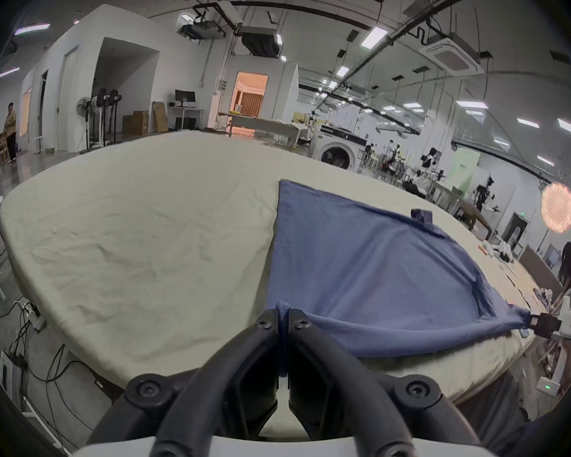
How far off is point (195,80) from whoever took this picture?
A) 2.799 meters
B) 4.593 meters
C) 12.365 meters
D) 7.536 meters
B
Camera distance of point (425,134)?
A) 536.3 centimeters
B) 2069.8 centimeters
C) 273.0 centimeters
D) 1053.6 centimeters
A
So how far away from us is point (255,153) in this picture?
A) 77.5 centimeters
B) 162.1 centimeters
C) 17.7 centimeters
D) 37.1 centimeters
A
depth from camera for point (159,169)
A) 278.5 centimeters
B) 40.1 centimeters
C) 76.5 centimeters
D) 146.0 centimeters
B
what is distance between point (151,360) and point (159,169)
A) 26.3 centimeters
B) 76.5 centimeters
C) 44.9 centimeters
C
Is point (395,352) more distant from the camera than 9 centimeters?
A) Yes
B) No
A
